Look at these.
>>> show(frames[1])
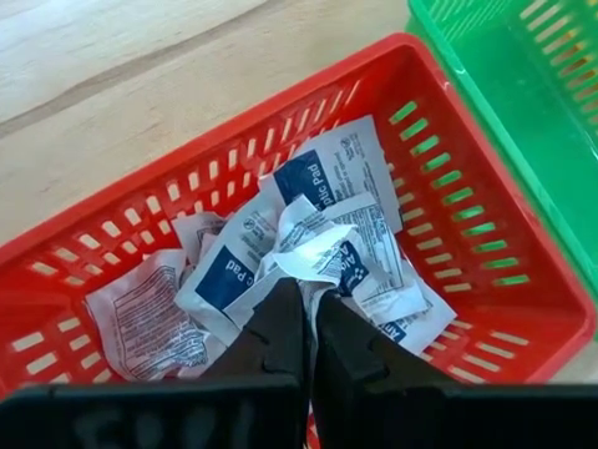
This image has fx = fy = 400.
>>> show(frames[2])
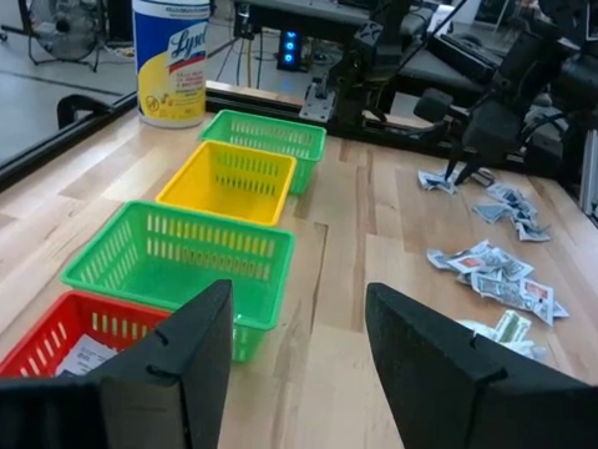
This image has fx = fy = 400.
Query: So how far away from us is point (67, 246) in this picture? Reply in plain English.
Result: The estimated depth of point (67, 246) from the camera is 14.6 in.
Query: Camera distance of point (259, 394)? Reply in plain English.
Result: Relative to the camera, point (259, 394) sits at a depth of 11.1 in.
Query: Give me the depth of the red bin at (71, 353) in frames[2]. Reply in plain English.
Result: As far as I can tell, the red bin at (71, 353) in frames[2] is 9.9 in from the camera.
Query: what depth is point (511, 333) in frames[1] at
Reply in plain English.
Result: Measured from the camera, point (511, 333) in frames[1] is 5.7 in away.
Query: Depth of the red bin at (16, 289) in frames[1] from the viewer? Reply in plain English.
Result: The red bin at (16, 289) in frames[1] has a depth from the camera of 4.0 in.
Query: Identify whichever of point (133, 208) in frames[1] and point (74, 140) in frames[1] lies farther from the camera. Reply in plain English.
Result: For point (133, 208) in frames[1] versus point (74, 140) in frames[1], the deeper object is point (74, 140) in frames[1].
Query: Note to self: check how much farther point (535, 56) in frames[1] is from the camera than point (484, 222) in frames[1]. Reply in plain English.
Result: Depth-wise, point (535, 56) in frames[1] exceeds point (484, 222) in frames[1] by 2.6 in.
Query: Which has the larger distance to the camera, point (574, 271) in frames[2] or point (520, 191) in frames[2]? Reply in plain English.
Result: Out of point (574, 271) in frames[2] and point (520, 191) in frames[2], the one further from the camera is point (520, 191) in frames[2].
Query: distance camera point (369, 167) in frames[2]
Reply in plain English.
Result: The photo places point (369, 167) in frames[2] at a depth of 24.6 in.
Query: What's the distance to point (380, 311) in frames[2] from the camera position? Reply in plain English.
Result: Looking through the camera, point (380, 311) in frames[2] is about 3.8 in away.
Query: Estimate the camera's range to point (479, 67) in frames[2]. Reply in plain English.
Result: The range from the camera to point (479, 67) in frames[2] is 36.6 in.
